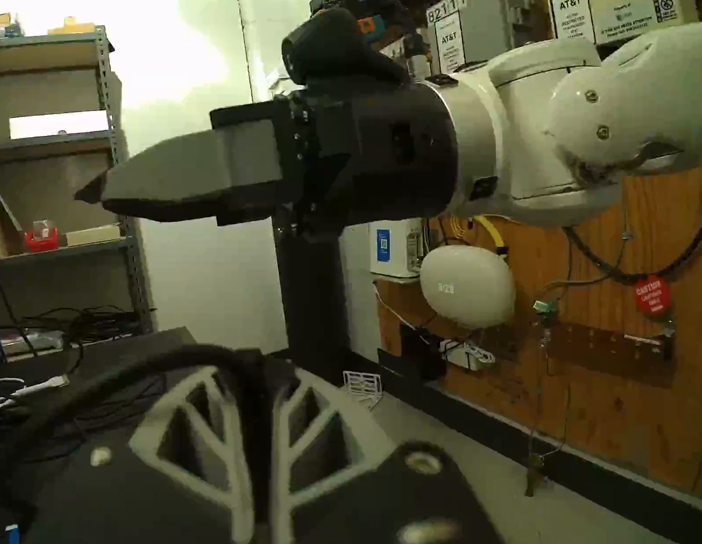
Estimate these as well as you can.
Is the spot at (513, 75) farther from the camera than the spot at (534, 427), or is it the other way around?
The spot at (534, 427) is deeper.
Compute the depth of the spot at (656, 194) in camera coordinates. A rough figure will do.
Roughly 820 mm from the viewpoint.
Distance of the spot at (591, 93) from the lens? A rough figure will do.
Maybe 213 mm.
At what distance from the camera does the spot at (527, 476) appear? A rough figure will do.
1182 mm from the camera.
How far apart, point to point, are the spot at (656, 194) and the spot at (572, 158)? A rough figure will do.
Roughly 765 mm.
